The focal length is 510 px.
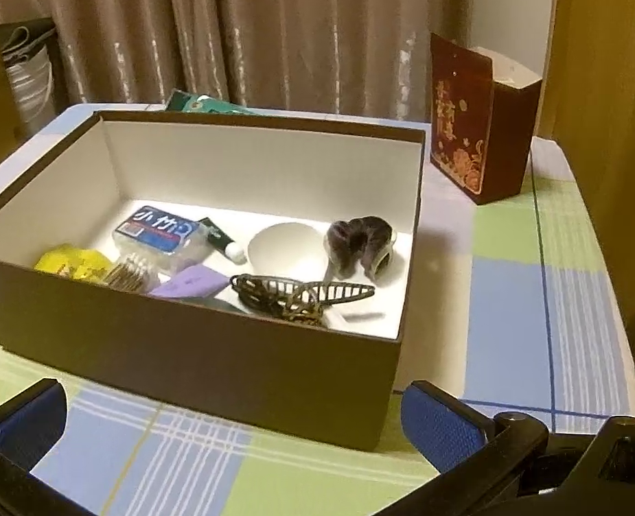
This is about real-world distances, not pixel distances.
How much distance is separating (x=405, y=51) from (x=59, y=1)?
115.7cm

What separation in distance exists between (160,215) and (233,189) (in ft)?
0.266

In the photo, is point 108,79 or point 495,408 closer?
point 495,408

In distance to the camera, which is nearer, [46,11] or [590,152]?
[590,152]

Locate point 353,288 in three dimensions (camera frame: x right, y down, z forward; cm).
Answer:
(3.0, 2.5, 41.7)

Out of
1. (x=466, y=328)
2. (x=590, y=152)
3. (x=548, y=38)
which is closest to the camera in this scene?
(x=466, y=328)

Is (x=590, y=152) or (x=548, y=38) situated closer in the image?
(x=548, y=38)

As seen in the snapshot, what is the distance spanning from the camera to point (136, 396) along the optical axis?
367mm

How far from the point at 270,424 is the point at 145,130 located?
1.077 feet

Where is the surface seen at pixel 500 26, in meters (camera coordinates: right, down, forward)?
(0.387, -0.464, 0.926)

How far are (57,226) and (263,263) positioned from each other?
21.0 cm

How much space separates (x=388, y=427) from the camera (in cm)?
35.2

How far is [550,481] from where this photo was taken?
0.275ft

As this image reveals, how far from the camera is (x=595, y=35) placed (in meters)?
0.574

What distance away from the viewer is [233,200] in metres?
0.536

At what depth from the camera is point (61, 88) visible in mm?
1605

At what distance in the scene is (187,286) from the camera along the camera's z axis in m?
0.434

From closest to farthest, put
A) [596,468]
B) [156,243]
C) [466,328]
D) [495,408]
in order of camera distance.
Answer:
[596,468]
[495,408]
[466,328]
[156,243]

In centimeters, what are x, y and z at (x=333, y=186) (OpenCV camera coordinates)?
(1.6, -6.9, 49.4)

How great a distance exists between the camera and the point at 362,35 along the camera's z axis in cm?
143.9

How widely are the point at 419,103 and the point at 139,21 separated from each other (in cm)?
93.6

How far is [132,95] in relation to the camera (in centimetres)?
162.2

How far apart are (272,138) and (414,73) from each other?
115.0cm
